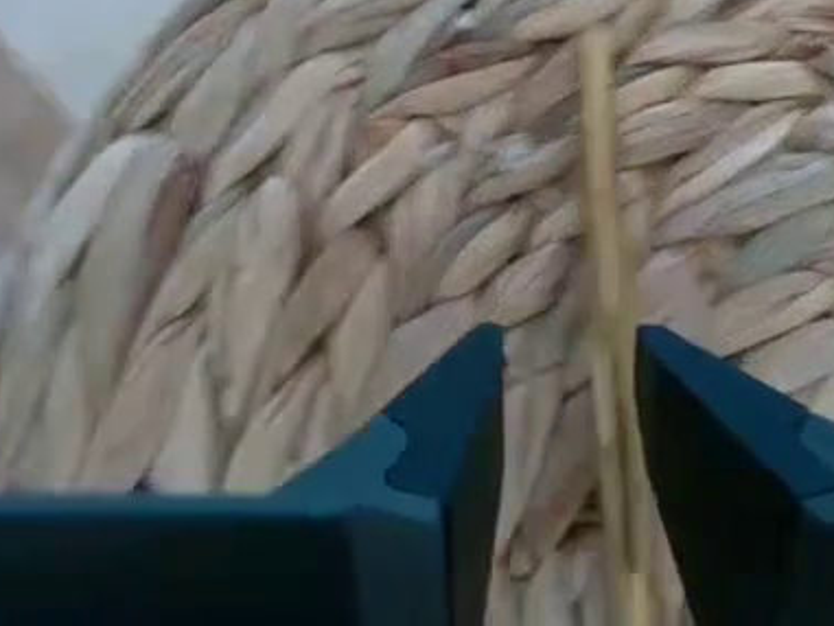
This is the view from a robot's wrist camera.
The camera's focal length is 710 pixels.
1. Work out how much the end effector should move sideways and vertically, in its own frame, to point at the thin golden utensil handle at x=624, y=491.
Right by 0.010m, down by 0.034m.
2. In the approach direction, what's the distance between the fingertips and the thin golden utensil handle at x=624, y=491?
0.011m.
